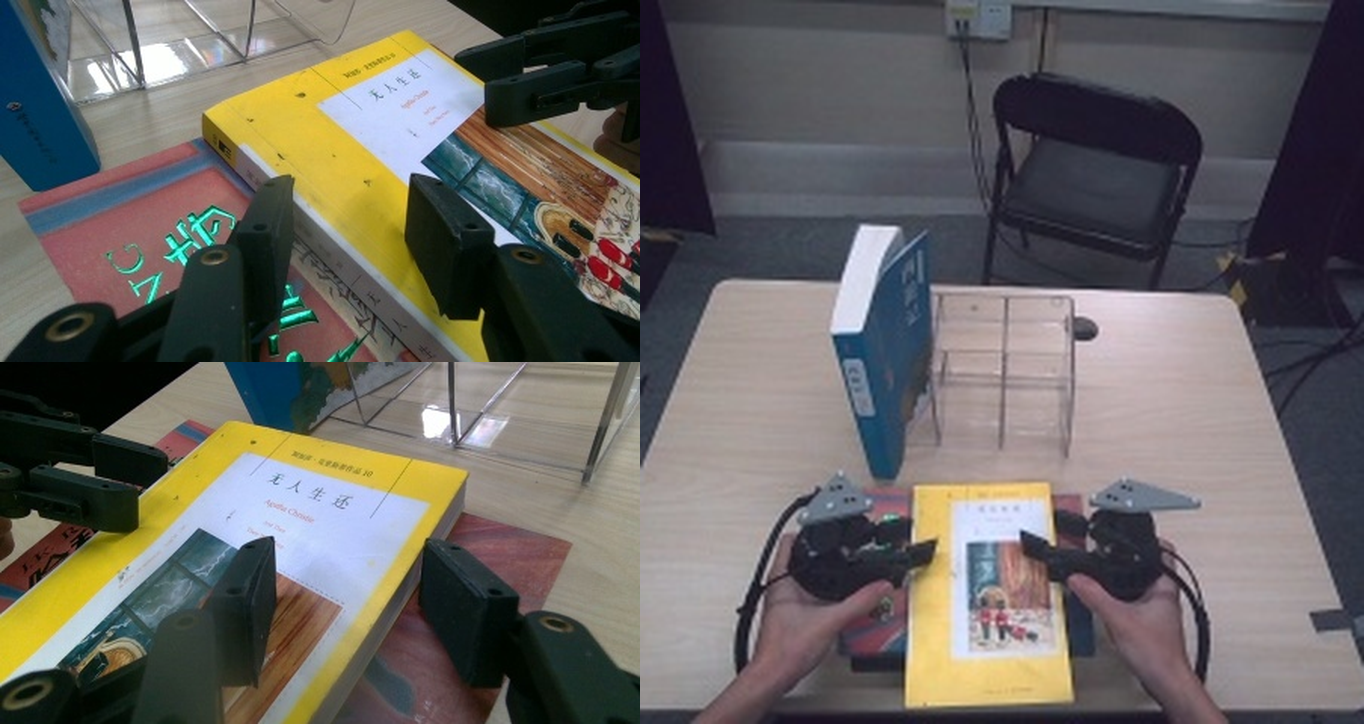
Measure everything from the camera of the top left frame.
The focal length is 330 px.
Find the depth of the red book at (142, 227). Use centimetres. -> 10.2 cm
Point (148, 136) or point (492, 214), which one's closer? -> Point (492, 214)
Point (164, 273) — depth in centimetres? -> 9.6 cm
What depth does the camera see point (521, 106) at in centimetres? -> 15.1 cm
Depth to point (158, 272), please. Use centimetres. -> 9.6 cm
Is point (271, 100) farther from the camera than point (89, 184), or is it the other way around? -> Point (271, 100)
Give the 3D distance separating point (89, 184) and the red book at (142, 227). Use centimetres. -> 2.3 cm
